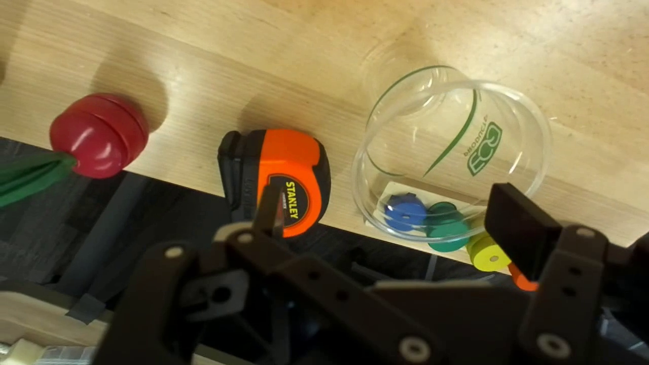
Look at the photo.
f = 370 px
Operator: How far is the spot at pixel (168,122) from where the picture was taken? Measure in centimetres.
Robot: about 30.0 cm
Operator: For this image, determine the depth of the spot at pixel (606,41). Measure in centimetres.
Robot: about 26.1 cm
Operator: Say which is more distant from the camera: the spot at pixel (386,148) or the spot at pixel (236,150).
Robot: the spot at pixel (386,148)
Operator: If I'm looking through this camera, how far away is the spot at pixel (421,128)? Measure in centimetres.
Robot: about 30.4 cm
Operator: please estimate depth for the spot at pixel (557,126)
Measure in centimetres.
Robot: about 30.3 cm
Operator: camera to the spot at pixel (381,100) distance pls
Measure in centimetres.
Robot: about 28.4 cm
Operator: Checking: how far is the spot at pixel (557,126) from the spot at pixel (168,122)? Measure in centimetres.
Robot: about 31.5 cm
